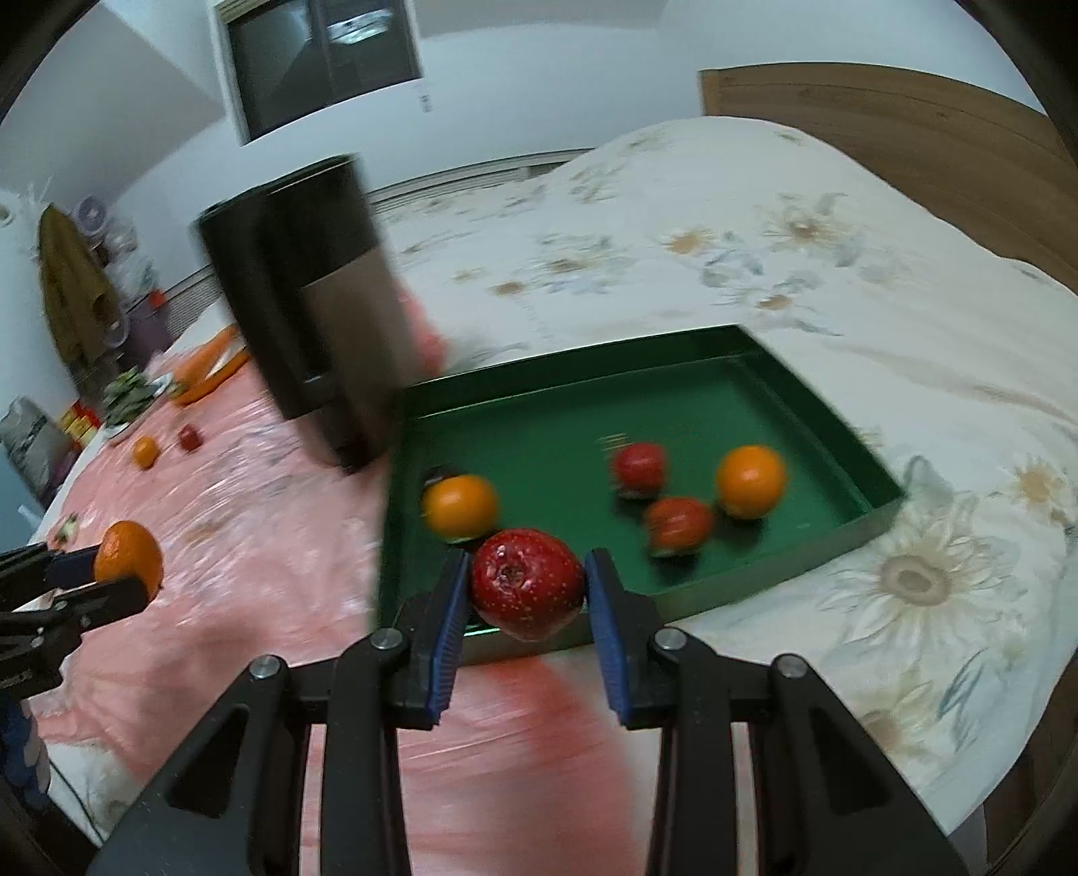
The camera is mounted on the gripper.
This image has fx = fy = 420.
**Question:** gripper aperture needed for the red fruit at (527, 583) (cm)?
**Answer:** 3.1 cm

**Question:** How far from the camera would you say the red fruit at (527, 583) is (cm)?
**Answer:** I'd estimate 10.2 cm.

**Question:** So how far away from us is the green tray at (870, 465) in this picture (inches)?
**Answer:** Its depth is about 7.7 in.

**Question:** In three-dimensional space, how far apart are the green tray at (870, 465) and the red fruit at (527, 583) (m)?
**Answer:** Around 0.236 m.

